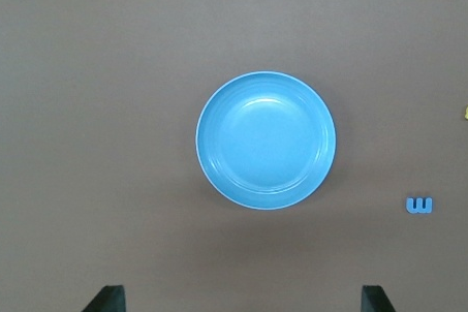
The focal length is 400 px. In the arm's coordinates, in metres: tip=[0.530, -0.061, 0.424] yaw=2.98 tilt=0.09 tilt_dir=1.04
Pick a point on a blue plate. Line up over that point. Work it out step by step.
Blue plate: pixel (266, 141)
Going straight down, the gripper lands at: (272, 134)
Error right in the image ≈ -0.010 m
Error up in the image ≈ -0.009 m
Image right, in the arm's axes = (cos(yaw), sin(yaw)) = (cos(2.98), sin(2.98)) = (-0.987, 0.161)
Image up, in the arm's axes = (-sin(yaw), cos(yaw)) = (-0.161, -0.987)
Move = error right * image right + error up * image up = -0.010 * (-0.987, 0.161) + (-0.009) * (-0.161, -0.987) = (0.011, 0.007) m
Target = tip + move = (0.530, -0.061) + (0.011, 0.007) = (0.541, -0.054) m
Distance to move = sqrt(0.011^2 + 0.007^2) = 0.013 m
Lined up before moving (within 0.02 m)? 0.013 < 0.02, so yes
